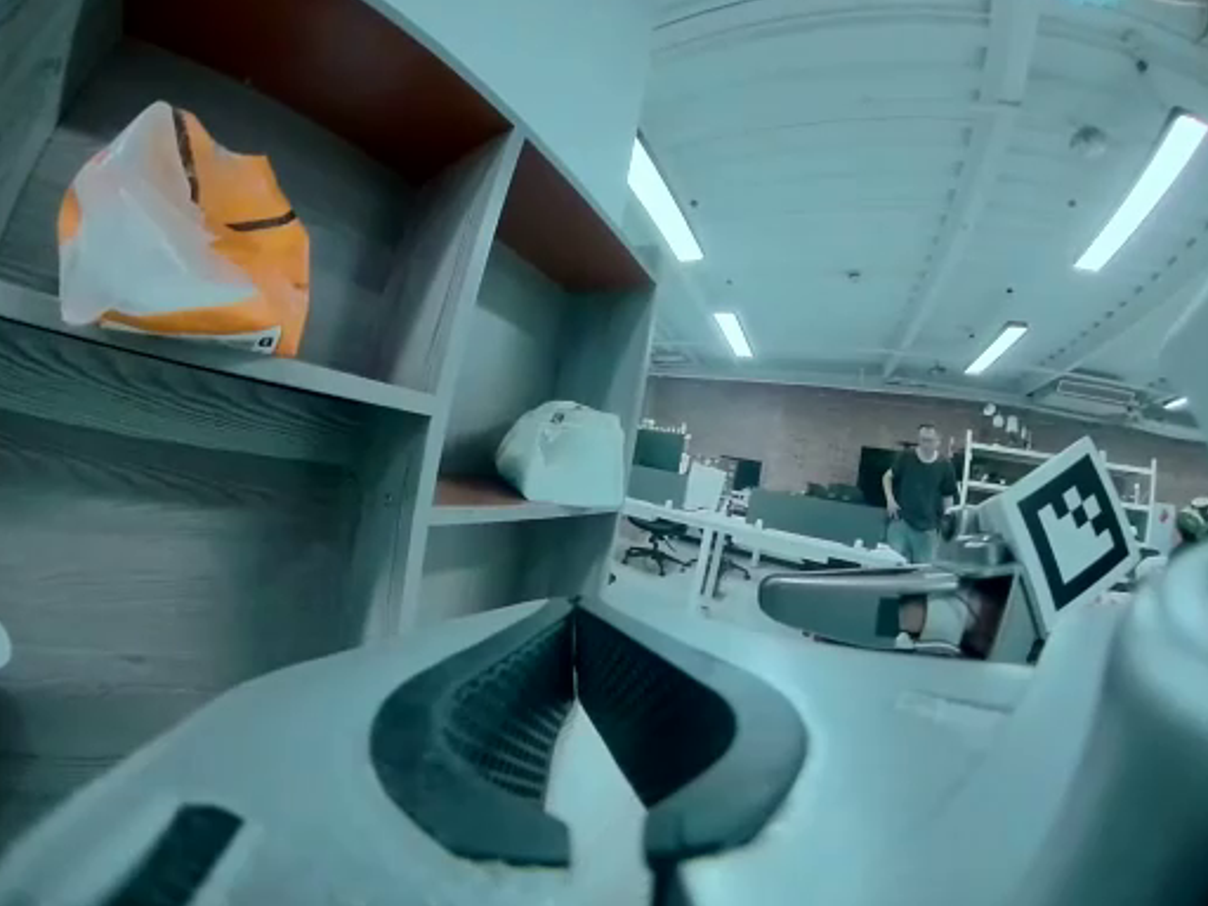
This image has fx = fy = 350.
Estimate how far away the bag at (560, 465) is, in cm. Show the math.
True size: about 9.1 cm
Edge pixels: (556, 502), (568, 401)
Size in the image = sqrt((568 - 556)^2 + (502 - 401)^2) = 102 px
Depth = focal length * true size / size in the image = 350 * 9.1 / 102 = 31.2 cm
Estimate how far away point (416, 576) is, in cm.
19.9
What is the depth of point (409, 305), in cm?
24.1
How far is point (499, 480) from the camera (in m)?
0.39
